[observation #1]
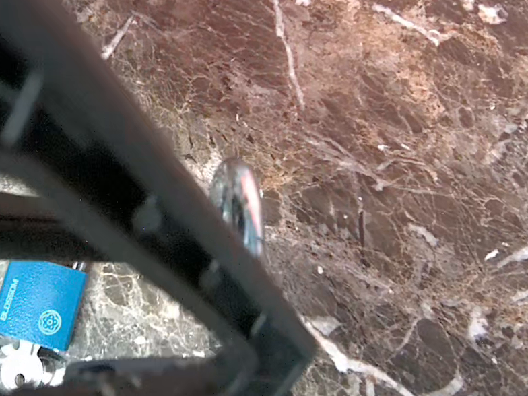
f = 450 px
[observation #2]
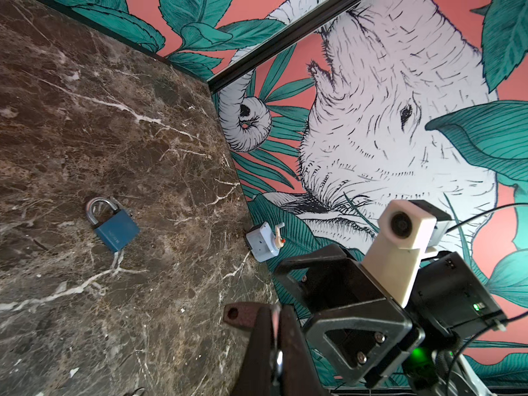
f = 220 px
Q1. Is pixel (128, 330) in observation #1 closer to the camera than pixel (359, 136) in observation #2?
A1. Yes.

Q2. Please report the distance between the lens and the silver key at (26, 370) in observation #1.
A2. About 20.0 centimeters.

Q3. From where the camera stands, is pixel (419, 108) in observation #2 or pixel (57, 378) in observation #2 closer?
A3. Pixel (57, 378) in observation #2.

